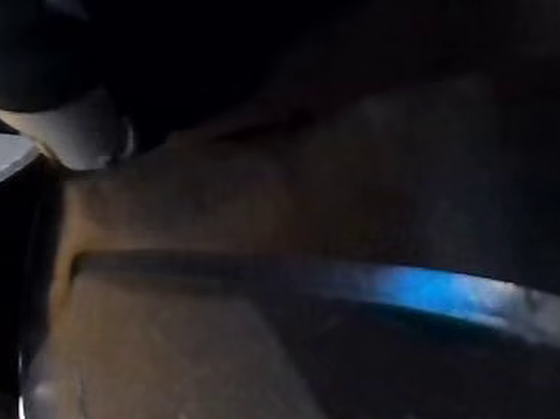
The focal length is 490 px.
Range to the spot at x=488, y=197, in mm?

102 millimetres

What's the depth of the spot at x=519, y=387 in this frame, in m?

0.099 metres

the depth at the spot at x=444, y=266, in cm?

10.7 centimetres

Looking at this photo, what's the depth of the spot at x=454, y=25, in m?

0.103 metres

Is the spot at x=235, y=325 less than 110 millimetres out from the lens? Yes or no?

No

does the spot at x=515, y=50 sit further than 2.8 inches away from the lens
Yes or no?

Yes

